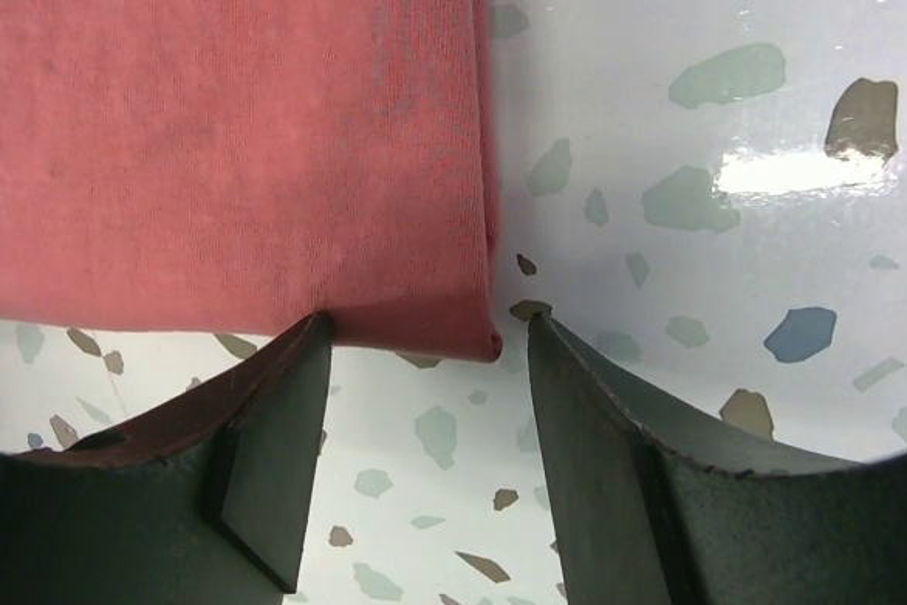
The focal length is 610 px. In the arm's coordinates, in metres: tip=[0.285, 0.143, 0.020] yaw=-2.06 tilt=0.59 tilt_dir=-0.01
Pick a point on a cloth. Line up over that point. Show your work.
Cloth: pixel (209, 116)
Going straight down, the gripper lands at: (427, 330)
Offset right in the image ~ -0.049 m
Offset up in the image ~ 0.051 m
Image right, in the arm's axes = (cos(yaw), sin(yaw)) = (cos(-2.06), sin(-2.06)) = (-0.470, -0.883)
Image up, in the arm's axes = (-sin(yaw), cos(yaw)) = (0.883, -0.470)
Move = offset right * image right + offset up * image up = -0.049 * (-0.470, -0.883) + 0.051 * (0.883, -0.470) = (0.068, 0.019) m
Target = tip + move = (0.285, 0.143) + (0.068, 0.019) = (0.353, 0.162) m
Length of the move = sqrt(0.068**2 + 0.019**2) = 0.071 m
Lined up already (within 0.02 m)? 0.071 >= 0.02, so no
